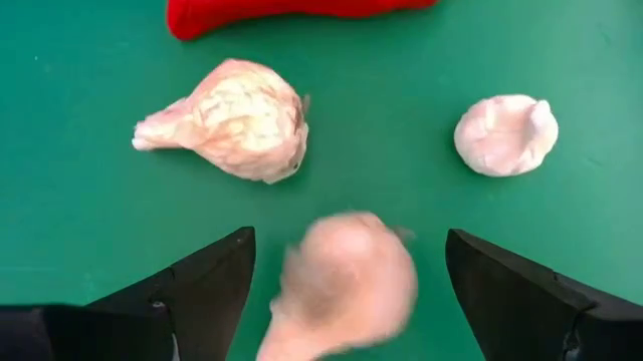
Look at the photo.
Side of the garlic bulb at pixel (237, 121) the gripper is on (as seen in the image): right
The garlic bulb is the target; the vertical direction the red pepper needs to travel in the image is down.
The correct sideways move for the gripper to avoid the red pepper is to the right.
